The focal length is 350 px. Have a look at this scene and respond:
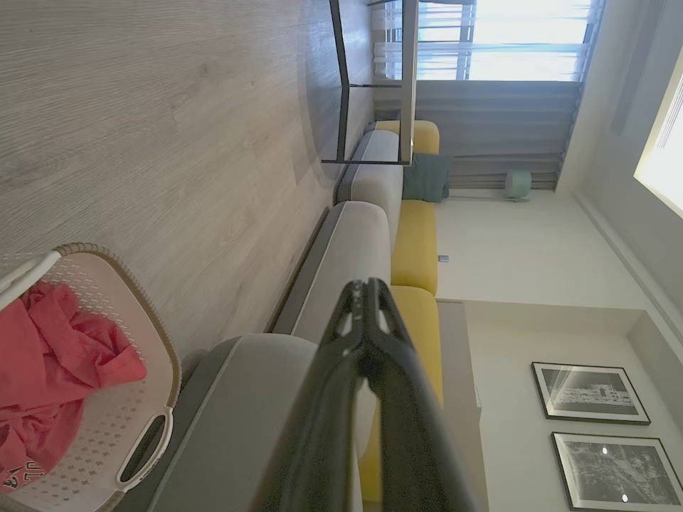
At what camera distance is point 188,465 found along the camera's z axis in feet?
1.909

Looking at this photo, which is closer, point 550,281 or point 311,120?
point 311,120

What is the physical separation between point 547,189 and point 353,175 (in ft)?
10.400

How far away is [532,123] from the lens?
12.250ft

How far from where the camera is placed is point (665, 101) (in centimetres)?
240.0

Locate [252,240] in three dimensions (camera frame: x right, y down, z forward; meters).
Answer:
(-0.272, -0.051, 1.098)

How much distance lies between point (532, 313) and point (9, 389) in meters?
2.967

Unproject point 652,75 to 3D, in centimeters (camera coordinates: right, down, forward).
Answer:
(280.1, -163.4, 274.3)

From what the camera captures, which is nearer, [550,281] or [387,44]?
[550,281]

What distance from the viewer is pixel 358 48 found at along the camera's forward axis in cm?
268.0

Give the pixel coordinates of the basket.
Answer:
(134, 419)

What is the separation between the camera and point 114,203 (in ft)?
1.978

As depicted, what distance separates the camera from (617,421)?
6.902 ft

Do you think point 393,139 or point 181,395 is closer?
point 181,395

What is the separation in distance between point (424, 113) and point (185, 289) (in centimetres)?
381.8

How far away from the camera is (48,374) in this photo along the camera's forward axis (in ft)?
1.440

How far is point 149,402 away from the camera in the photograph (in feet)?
1.718

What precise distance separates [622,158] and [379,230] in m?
3.171
